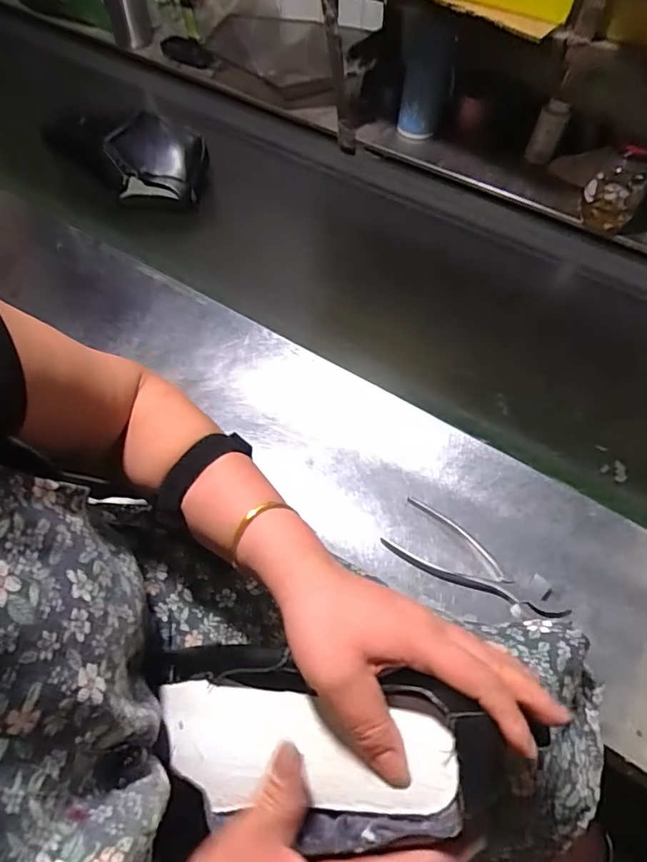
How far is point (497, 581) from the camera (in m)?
0.56
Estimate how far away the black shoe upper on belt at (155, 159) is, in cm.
87.8
